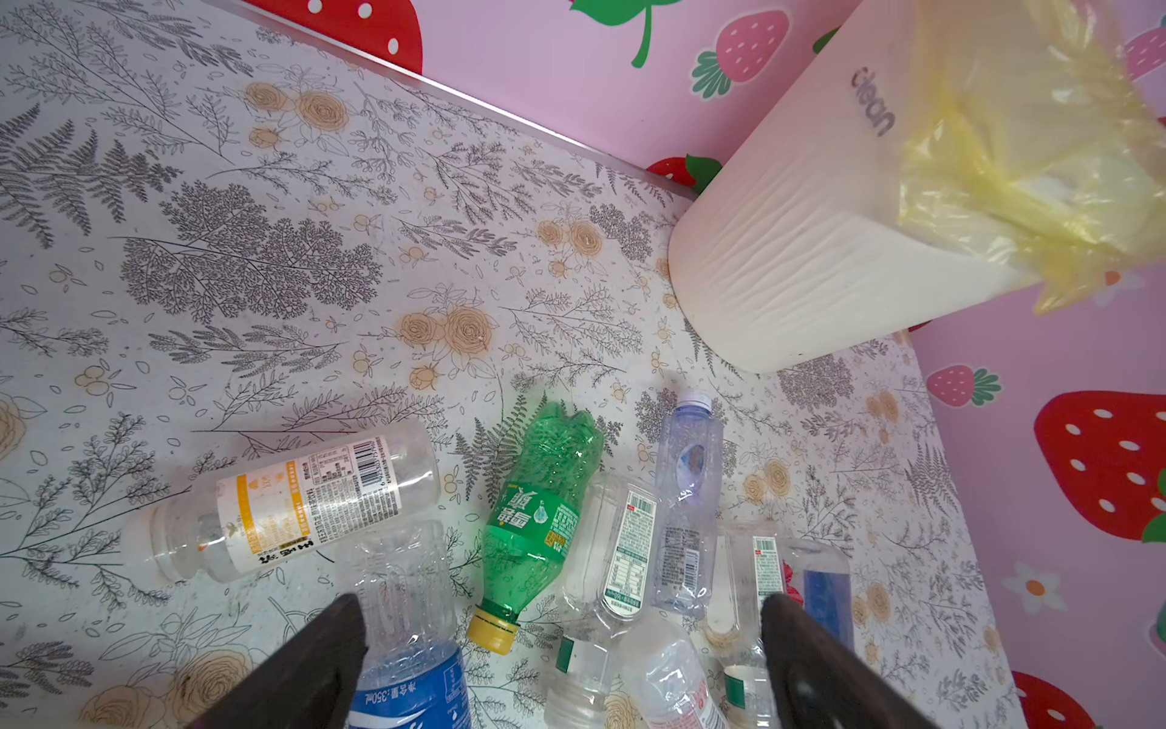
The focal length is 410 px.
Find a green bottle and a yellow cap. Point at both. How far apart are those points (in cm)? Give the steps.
Green bottle: pixel (532, 525), depth ≈ 26.8 cm
Yellow cap: pixel (492, 631), depth ≈ 25.6 cm
Gap across the image ≈ 6.3 cm
Depth gap = 26.8 - 25.6 = 1.2 cm
Straight-line distance = √(gap across the image² + depth gap²) = √(6.3² + 1.2²) = 6.4 cm
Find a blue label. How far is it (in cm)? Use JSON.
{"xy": [427, 702], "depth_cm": 21.7}
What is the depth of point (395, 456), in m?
0.249
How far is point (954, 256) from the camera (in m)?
0.275
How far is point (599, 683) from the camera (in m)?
0.271
